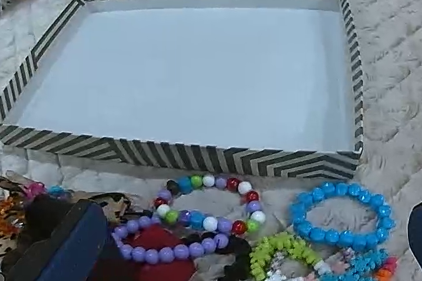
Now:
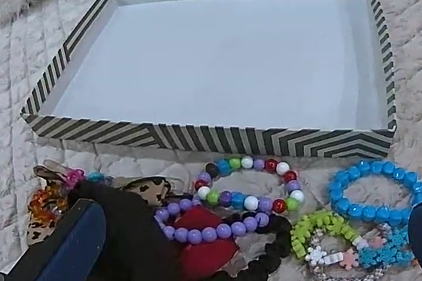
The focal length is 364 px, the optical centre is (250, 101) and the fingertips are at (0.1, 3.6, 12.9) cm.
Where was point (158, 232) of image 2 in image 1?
[116, 250]
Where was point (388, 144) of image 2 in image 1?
[354, 166]
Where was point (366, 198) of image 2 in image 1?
[329, 222]
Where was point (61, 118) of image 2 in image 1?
[24, 128]
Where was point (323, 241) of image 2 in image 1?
[283, 264]
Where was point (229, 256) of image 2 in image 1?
[187, 277]
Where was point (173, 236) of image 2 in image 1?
[130, 255]
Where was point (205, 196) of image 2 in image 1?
[164, 214]
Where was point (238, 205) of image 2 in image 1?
[196, 225]
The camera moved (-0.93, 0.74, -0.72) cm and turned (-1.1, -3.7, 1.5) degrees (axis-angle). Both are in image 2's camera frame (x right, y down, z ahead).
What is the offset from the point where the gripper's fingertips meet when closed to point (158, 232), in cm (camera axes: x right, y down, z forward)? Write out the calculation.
Match in image 1: (116, 250)
Lens distortion: too large to triangulate
Depth by eye ≈ 19.9 cm
Right of the camera ≈ -5.4 cm
Down from the camera ≈ 7.7 cm
Offset = (right, down, depth) - fingertips = (-5.4, 7.7, 19.9) - (0.1, 3.6, 12.9) = (-5.5, 4.1, 7.0) cm
Between the fingers? no
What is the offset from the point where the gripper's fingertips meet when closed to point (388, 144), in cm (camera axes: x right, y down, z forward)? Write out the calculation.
Match in image 1: (354, 166)
Lens distortion: small
With the camera's turn undone = (354, 166) rotated by (1.1, 3.7, -1.5) degrees = (381, 157)
Parallax in y = 157 - 144 = 13 px
Pixels from centre = 157 - 101 = 56 px
Depth = (focal length · move down - pixels from centre · move ahead) / parallax = (364 · 0.74 - 56 · (-0.72)) / 13 = (269.36 - (-40.32)) / 13 = 309.68 / 13 = 23.8 cm
Right of the camera ≈ 9.6 cm
Down from the camera ≈ 3.0 cm
Offset = (right, down, depth) - fingertips = (9.6, 3.0, 23.8) - (0.1, 3.6, 12.9) = (9.5, -0.6, 10.9) cm
Between the fingers? no
